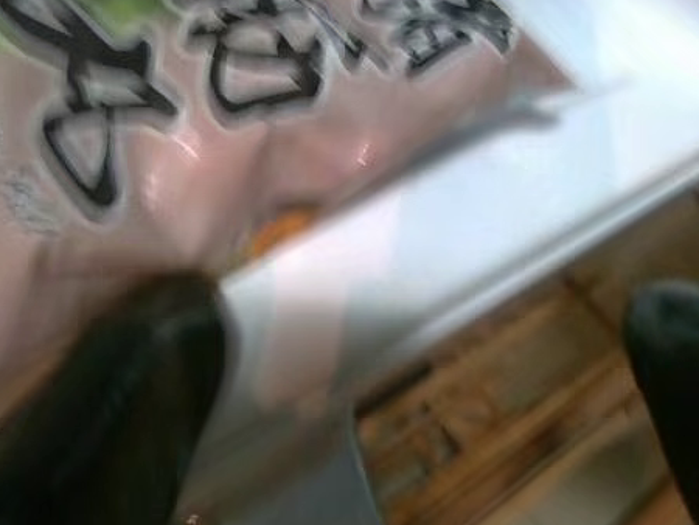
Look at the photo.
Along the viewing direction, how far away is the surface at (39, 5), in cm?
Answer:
10.0 cm
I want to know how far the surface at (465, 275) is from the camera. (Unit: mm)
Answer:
133 mm
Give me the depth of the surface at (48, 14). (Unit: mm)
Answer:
100 mm
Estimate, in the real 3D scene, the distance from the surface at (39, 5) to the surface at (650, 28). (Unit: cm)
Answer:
17.0 cm
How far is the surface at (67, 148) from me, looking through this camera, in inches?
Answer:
3.5 in
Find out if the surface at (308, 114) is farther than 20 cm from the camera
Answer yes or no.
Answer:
no
